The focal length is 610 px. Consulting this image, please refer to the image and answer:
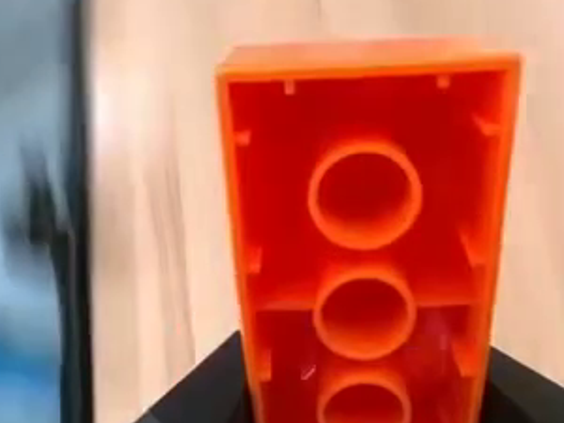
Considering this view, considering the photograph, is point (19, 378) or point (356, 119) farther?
point (19, 378)

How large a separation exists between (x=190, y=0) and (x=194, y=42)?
4.7 centimetres

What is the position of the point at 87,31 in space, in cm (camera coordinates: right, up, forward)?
(-19.1, 17.7, 61.5)

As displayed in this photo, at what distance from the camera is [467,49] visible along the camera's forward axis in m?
0.07

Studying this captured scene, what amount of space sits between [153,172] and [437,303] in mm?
442

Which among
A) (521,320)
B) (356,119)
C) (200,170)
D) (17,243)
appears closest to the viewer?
(356,119)

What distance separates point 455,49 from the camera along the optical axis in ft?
0.22

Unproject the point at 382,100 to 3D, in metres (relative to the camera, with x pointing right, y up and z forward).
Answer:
(0.011, 0.012, 0.069)

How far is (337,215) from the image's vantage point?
73 millimetres

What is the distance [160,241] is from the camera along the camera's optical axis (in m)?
0.46

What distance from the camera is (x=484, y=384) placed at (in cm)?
7.8

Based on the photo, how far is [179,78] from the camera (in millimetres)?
521

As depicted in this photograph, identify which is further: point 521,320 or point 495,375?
point 521,320

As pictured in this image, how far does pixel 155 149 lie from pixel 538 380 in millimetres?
456

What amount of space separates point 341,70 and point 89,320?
1.444ft

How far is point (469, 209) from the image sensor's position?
74 mm

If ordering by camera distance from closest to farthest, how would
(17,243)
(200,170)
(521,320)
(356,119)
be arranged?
(356,119)
(521,320)
(200,170)
(17,243)

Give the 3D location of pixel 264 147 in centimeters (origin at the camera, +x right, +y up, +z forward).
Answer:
(-0.2, 0.7, 7.2)

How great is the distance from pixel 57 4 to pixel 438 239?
0.67 meters

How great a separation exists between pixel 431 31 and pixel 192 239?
22.0 centimetres

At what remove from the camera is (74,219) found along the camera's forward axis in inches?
20.52

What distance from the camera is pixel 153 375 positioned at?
409mm
